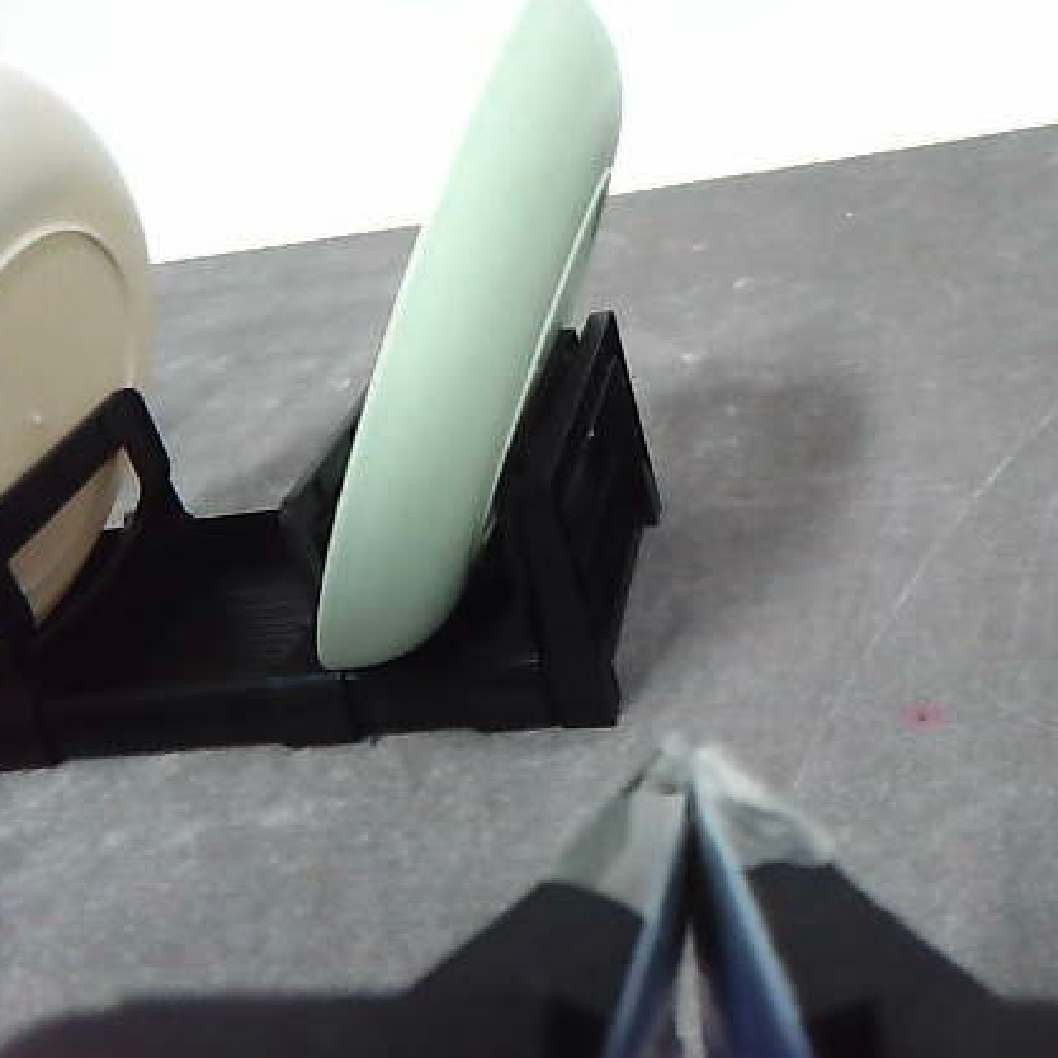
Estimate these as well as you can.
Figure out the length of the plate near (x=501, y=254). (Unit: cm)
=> Roughly 17.3 cm.
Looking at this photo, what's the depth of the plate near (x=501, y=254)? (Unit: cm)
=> Roughly 24.1 cm.
